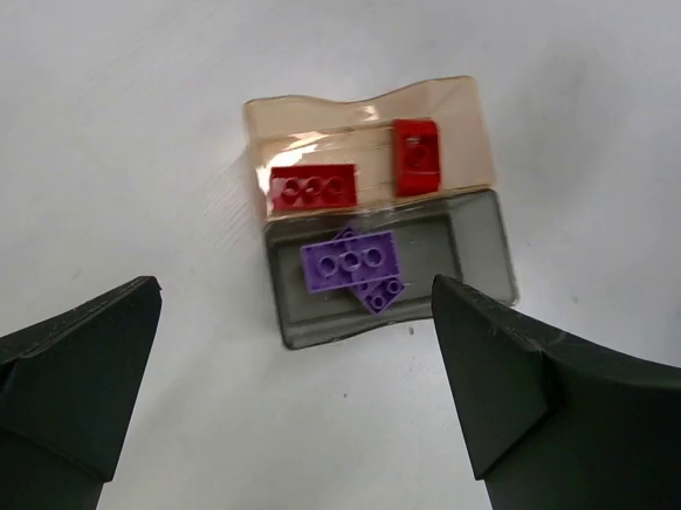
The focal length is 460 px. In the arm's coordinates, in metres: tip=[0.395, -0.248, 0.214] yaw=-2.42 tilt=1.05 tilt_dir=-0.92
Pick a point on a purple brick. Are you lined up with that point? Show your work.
Purple brick: at (342, 263)
Where the gripper would land if lowered vertically: (271, 298)
Offset right in the picture: about 0.043 m
Offset up in the picture: about 0.020 m
Picture right, in the arm's axes = (cos(yaw), sin(yaw)) = (cos(-2.42), sin(-2.42)) = (-0.751, -0.661)
Picture up, in the arm's axes = (-sin(yaw), cos(yaw)) = (0.661, -0.751)
Move = offset right * picture right + offset up * picture up = 0.043 * (-0.751, -0.661) + 0.020 * (0.661, -0.751) = (-0.019, -0.043) m
New position = tip + move = (0.395, -0.248) + (-0.019, -0.043) = (0.376, -0.291) m
Length of the move = sqrt((-0.019)^2 + (-0.043)^2) = 0.047 m
Lined up (within 0.02 m)? 0.047 >= 0.02, so no
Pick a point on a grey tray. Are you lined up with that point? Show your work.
Grey tray: at (453, 238)
Where the gripper would land if lowered vertically: (271, 298)
Offset right in the picture: about 0.144 m
Offset up in the picture: about 0.047 m
Picture right, in the arm's axes = (cos(yaw), sin(yaw)) = (cos(-2.42), sin(-2.42)) = (-0.751, -0.661)
Picture up, in the arm's axes = (-sin(yaw), cos(yaw)) = (0.661, -0.751)
Move = offset right * picture right + offset up * picture up = 0.144 * (-0.751, -0.661) + 0.047 * (0.661, -0.751) = (-0.077, -0.130) m
New position = tip + move = (0.395, -0.248) + (-0.077, -0.130) = (0.318, -0.378) m
Length of the move = sqrt((-0.077)^2 + (-0.130)^2) = 0.151 m
Lined up (within 0.02 m)? 0.151 >= 0.02, so no
